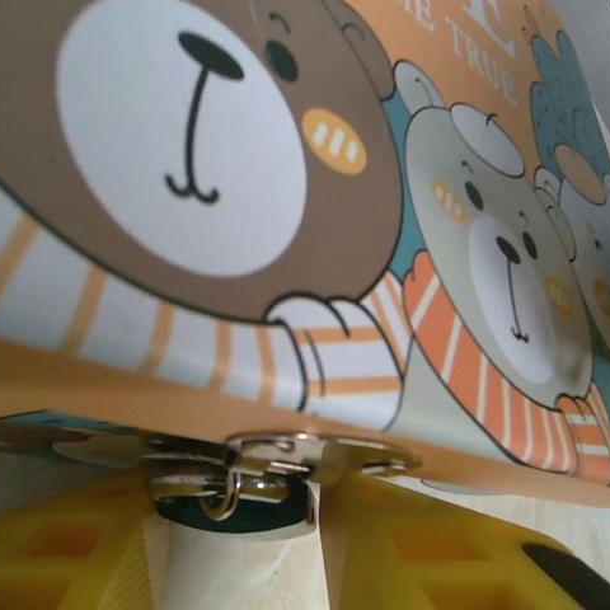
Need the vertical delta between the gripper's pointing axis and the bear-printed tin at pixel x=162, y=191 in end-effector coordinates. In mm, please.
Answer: up: 61
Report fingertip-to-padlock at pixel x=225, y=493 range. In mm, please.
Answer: 17
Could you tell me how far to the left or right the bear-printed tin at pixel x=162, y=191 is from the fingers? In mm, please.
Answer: left: 8
